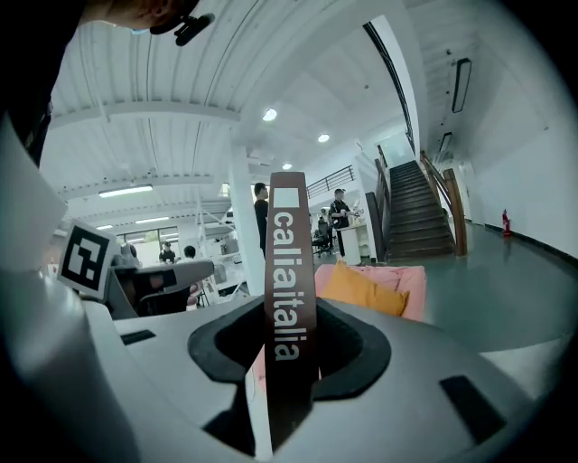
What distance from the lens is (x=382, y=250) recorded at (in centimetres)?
214.2

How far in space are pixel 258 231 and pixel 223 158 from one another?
5.508ft

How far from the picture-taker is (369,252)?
253.7 cm

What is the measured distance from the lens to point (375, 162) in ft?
11.702

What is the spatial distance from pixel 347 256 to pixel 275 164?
6576 millimetres

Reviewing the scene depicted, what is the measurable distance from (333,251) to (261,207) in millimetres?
3105

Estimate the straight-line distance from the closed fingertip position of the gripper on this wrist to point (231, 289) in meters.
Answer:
2.721

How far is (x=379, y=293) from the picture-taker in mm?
477

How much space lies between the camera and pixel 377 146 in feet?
16.133

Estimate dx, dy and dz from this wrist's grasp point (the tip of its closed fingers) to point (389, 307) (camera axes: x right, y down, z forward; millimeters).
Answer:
(393, 247, 319)

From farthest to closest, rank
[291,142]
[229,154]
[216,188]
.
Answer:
[291,142] > [216,188] > [229,154]

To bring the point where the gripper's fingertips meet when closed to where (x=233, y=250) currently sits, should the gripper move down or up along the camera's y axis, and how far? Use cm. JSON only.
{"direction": "down", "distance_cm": 23.1}

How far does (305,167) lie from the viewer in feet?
25.064

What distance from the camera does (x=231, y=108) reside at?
53.51 inches

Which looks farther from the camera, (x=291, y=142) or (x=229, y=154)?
(x=291, y=142)

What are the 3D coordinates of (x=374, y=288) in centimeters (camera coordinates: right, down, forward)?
(35.4, 24.6, 50.6)

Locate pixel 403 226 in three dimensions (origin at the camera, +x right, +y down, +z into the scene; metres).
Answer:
(2.400, -0.085, 2.449)

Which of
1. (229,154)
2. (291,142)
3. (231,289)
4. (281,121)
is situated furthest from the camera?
(291,142)

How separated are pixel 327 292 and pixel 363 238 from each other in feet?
7.486

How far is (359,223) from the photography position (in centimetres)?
250.5

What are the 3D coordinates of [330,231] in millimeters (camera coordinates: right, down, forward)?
(1235, 18, 4147)

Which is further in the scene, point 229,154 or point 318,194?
point 318,194

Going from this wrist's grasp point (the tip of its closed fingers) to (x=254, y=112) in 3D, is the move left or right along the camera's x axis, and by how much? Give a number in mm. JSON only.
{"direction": "left", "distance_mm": 438}

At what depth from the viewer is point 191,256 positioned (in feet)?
6.506

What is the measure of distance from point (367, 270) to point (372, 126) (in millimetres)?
7308

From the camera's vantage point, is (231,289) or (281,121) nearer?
(231,289)

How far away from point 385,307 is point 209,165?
133.14 inches
